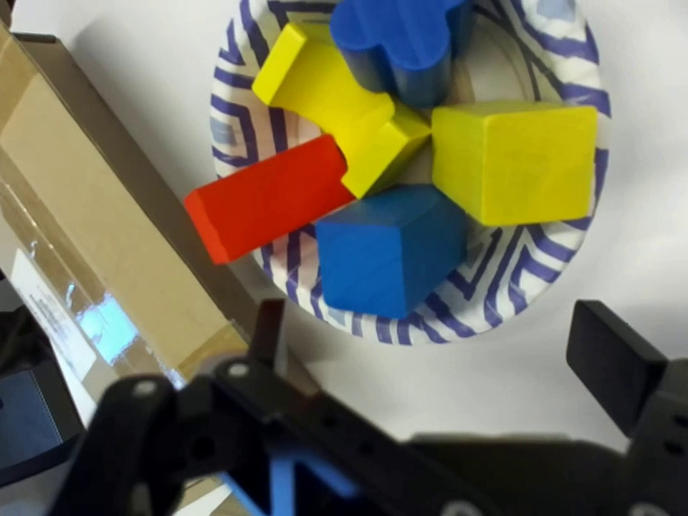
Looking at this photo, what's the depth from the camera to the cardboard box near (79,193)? I'd say 23.1 cm.
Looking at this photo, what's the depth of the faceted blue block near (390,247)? I'd say 15.2 cm.
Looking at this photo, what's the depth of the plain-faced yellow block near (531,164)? I'd say 13.3 cm.
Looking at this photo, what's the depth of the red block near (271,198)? I'd say 18.8 cm.
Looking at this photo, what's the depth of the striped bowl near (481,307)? I'd say 17.8 cm.
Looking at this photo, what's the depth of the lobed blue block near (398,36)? I'd say 14.7 cm.
